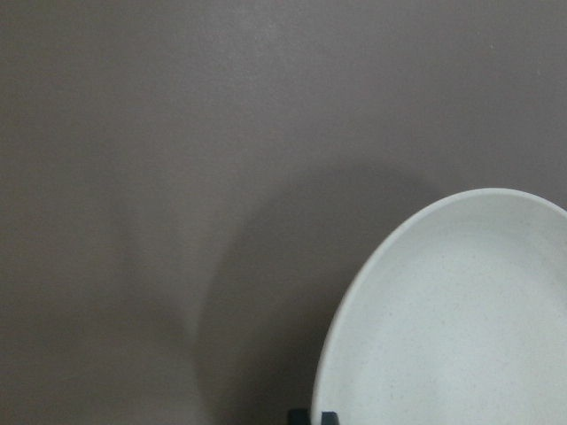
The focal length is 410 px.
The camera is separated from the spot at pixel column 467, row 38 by 29 centimetres.
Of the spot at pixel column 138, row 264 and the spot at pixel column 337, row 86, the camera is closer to the spot at pixel column 138, row 264.
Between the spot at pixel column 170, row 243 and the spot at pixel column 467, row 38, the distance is 25 centimetres.
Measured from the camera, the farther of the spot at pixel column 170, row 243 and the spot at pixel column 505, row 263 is the spot at pixel column 505, row 263.
